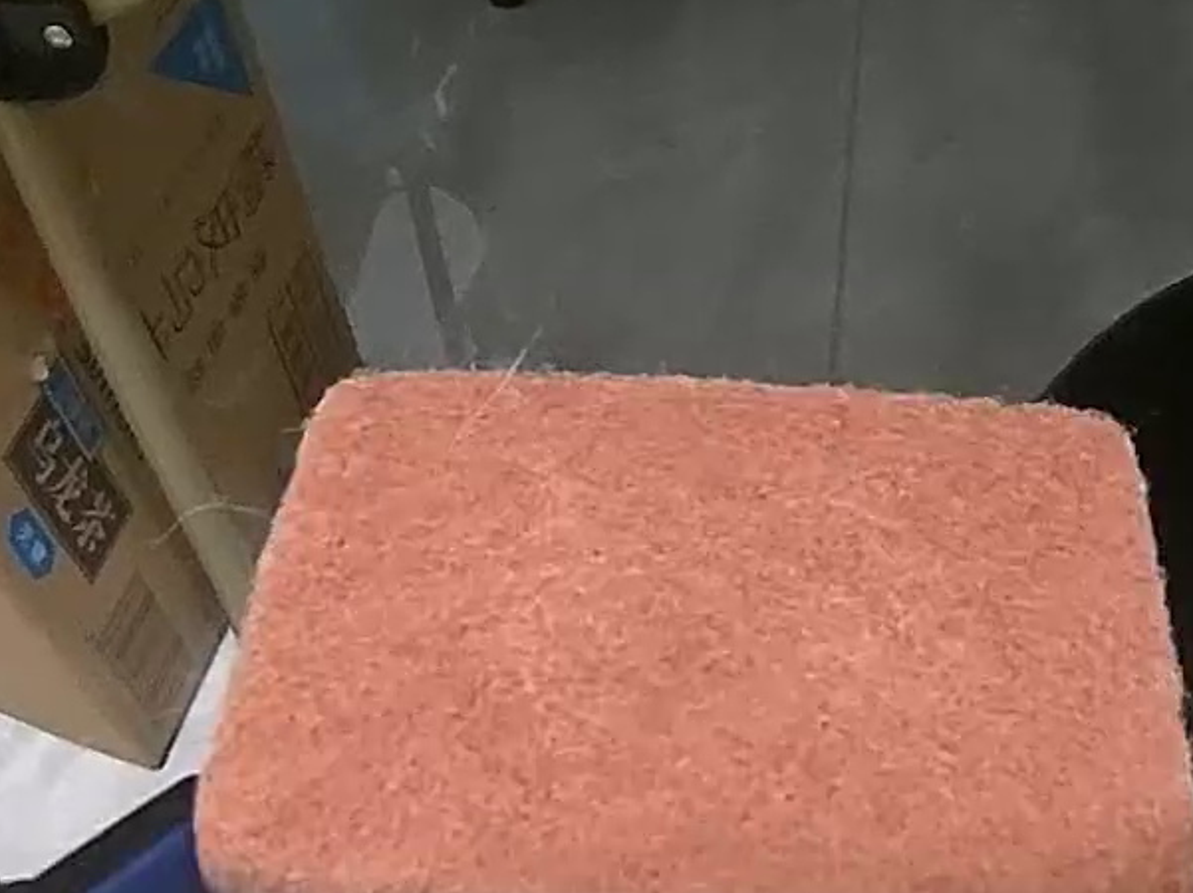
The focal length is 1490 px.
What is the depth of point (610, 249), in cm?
71.8
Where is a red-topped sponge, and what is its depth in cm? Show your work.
Pixel: (640, 701)
Edge pixels: (235, 681), (1183, 734)
Span in pixels = √((1183 - 235)² + (734 - 681)²) = 949 px
Physical span ≈ 9.1 cm
Distance from the camera = focal length · physical span / span in pixels = 1490 · 9.1 / 949 = 14.3 cm
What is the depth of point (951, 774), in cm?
13.2
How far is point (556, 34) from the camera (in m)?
0.820
